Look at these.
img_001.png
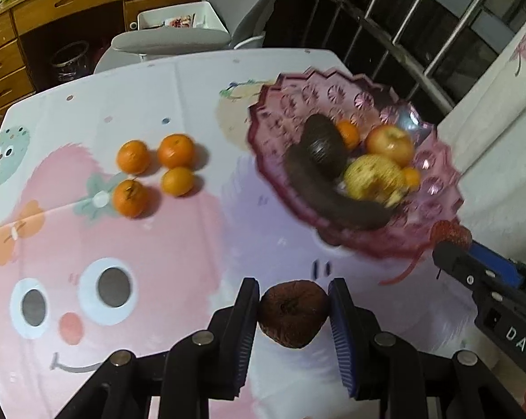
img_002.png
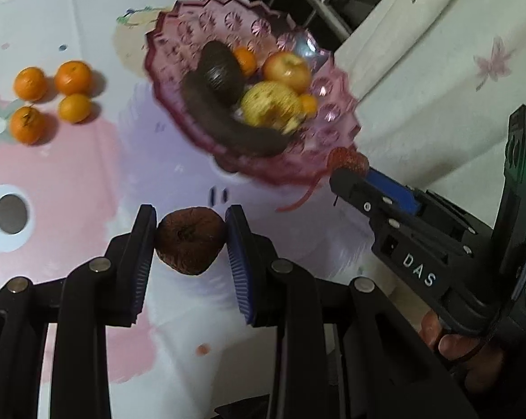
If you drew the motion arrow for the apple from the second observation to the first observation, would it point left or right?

right

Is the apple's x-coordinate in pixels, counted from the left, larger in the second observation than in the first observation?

no

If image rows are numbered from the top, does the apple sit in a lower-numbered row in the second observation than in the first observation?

yes

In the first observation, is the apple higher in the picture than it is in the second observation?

no

